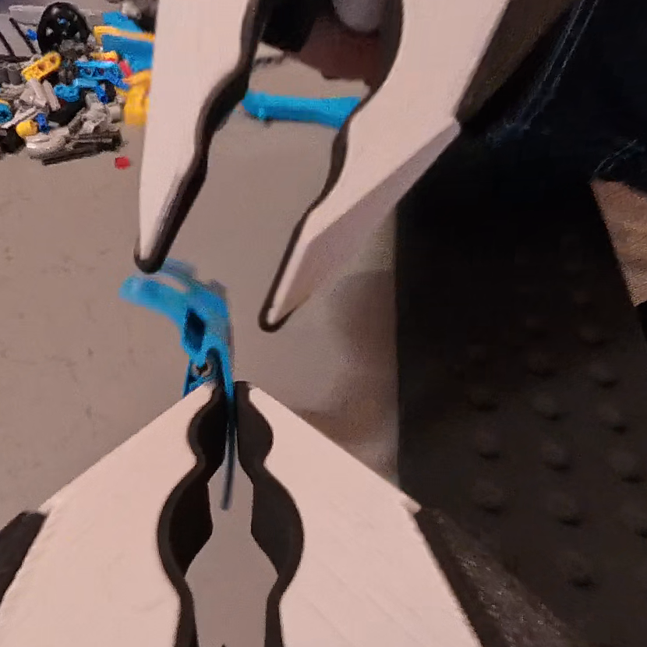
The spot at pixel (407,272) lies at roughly 296 mm from the camera.
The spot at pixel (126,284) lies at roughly 137 mm from the camera.
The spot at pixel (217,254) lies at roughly 310 mm from the camera.
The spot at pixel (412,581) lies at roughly 80 mm from the camera.
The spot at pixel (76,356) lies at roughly 249 mm from the camera.
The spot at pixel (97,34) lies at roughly 437 mm from the camera.
